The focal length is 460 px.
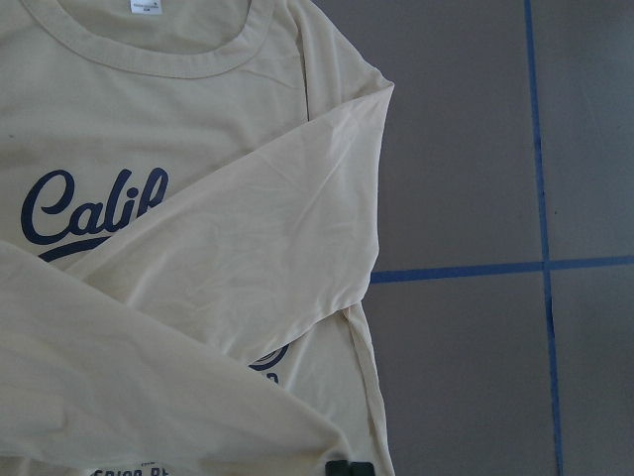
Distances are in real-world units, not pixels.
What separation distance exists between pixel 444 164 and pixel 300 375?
0.238m

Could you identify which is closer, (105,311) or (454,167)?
(105,311)

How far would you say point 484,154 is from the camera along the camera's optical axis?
0.465 meters

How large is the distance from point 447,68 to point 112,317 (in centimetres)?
38.4

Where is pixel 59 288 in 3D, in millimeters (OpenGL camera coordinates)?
(-124, -23, -221)

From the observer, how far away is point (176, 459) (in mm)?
207

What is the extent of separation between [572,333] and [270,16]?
44.5 centimetres

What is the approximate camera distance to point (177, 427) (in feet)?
0.665

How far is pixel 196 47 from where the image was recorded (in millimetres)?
341

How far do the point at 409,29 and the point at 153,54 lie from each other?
0.785 ft

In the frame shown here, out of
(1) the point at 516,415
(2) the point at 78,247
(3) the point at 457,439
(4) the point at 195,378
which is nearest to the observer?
(4) the point at 195,378

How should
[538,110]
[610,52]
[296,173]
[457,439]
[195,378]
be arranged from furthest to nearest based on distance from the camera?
1. [610,52]
2. [538,110]
3. [457,439]
4. [296,173]
5. [195,378]

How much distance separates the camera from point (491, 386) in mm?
447

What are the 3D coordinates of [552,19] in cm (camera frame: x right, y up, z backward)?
(27.1, 25.5, -52.9)

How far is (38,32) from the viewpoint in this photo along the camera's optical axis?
295 millimetres

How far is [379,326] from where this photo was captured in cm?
39.5

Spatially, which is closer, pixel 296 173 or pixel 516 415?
pixel 296 173

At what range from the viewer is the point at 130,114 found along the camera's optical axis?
0.317m

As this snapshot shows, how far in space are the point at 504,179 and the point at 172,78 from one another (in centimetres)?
33.4

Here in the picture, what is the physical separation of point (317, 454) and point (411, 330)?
23.3 centimetres

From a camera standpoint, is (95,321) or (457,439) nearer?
(95,321)

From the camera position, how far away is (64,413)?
0.699 feet

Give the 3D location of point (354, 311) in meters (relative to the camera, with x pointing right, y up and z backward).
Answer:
(0.029, -0.057, -0.370)
